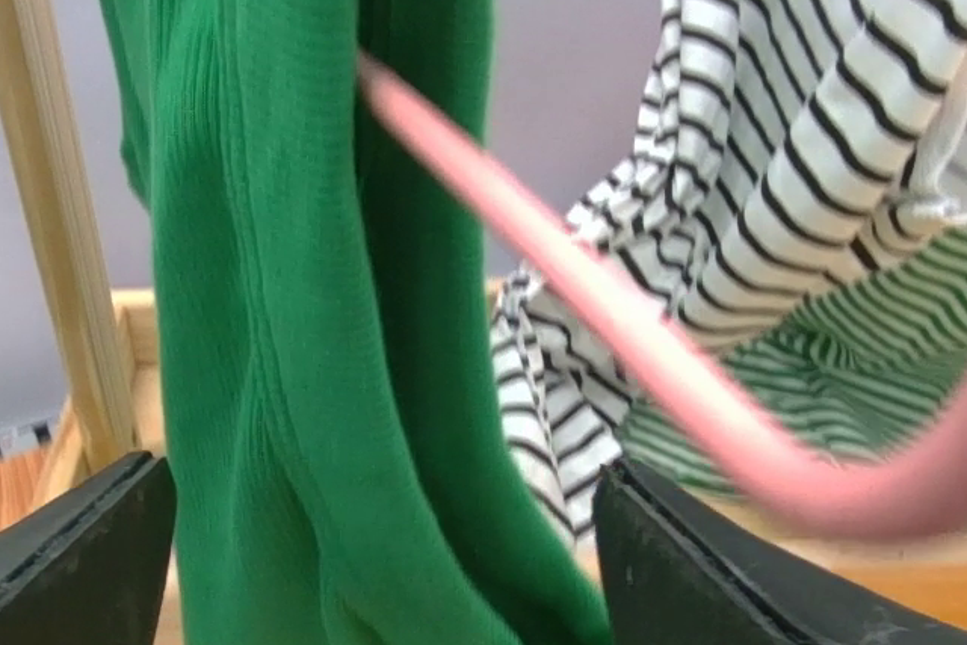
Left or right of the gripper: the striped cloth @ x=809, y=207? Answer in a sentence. The side of the gripper that the striped cloth is on is the right.
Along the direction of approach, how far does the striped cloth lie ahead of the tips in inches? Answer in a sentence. Ignoring sideways offset, the striped cloth is ahead of the fingertips along the approach axis by 7.7 inches.
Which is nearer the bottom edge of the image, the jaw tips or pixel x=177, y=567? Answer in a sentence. Pixel x=177, y=567 is nearer the bottom of the image than the jaw tips.
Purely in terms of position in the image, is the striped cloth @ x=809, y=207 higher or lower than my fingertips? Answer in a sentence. In the image, the striped cloth @ x=809, y=207 appears higher than the fingertips.
